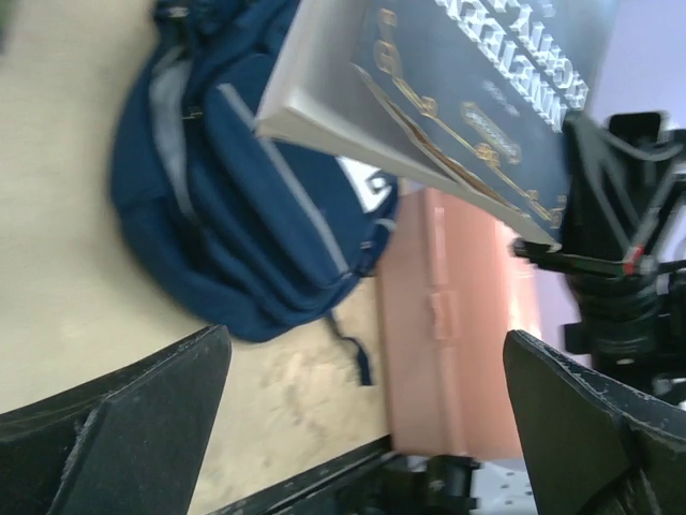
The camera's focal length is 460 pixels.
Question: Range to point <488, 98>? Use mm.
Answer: 183 mm.

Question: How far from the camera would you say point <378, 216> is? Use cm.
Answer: 63.4 cm.

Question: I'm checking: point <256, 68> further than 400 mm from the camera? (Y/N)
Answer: Y.

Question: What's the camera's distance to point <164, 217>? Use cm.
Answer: 38.4 cm.

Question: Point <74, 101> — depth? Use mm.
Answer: 379 mm.

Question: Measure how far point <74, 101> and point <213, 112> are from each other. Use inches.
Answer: 4.1 in.

